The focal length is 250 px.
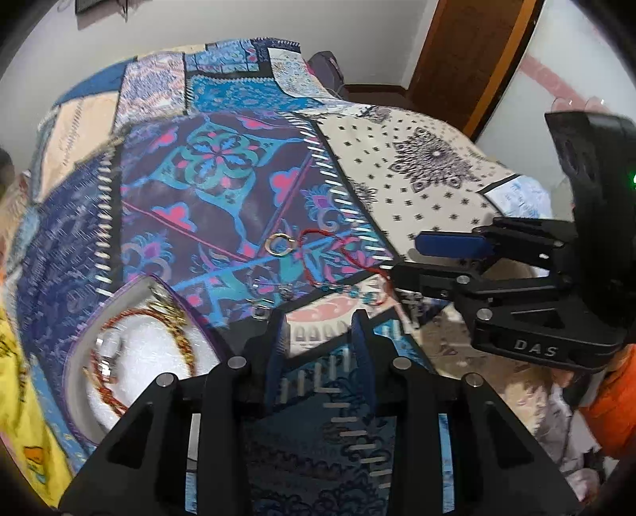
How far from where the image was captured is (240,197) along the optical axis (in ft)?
0.584

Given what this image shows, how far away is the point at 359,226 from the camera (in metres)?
0.198

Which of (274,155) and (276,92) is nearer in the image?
(274,155)

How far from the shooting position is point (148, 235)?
0.482 ft

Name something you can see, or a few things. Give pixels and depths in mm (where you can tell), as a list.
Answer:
- red cord [350,259]
- bed [222,190]: 175 mm
- ring [282,243]
- gold chain [175,321]
- open box [77,357]

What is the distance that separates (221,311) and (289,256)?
61mm

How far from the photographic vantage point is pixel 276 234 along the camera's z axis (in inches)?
6.94

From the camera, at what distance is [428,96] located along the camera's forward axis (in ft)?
5.075

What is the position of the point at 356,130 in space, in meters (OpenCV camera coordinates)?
(0.043, -0.144, 0.253)

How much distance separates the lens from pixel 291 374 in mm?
124

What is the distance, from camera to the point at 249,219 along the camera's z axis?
0.174m

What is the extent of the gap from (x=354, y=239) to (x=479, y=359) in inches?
5.25

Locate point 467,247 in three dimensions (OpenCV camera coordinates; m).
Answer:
(0.101, -0.006, 0.145)

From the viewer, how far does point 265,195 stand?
18.4 cm

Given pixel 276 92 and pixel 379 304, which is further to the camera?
pixel 276 92

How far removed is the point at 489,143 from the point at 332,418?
1.250m

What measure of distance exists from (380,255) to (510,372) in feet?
0.484

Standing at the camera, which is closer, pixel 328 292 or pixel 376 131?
pixel 328 292
